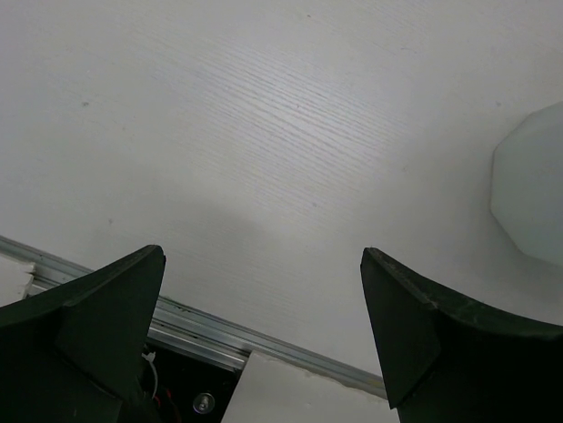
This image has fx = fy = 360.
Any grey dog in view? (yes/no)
no
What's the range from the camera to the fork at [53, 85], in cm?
not found
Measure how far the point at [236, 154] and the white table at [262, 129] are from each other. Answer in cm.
3.4
